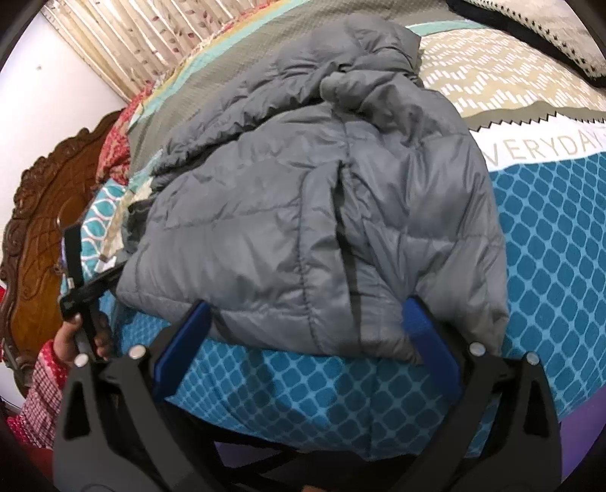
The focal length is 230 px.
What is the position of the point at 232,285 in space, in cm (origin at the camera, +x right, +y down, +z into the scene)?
(-3.9, 2.3, 12.1)

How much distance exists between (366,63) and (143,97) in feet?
3.352

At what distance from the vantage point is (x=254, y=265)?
11.6 cm

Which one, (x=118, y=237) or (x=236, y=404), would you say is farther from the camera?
(x=118, y=237)

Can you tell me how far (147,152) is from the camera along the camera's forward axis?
2.088 feet

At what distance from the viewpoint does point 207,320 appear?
0.374ft

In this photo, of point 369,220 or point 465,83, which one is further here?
point 465,83

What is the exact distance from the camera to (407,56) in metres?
0.157

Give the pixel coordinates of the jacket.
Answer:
[303, 212]

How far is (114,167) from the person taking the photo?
711 mm

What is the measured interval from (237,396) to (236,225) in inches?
4.85

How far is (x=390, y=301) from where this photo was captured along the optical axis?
0.112 metres

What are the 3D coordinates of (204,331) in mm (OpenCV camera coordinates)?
(-53, 47, 109)

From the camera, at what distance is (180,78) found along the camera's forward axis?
0.570 m

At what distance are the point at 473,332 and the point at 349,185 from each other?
0.095m

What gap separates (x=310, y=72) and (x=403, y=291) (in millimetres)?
209

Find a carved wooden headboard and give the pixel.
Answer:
(34, 212)

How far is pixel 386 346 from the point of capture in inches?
3.97

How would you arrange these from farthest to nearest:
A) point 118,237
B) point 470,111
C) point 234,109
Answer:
point 118,237
point 234,109
point 470,111
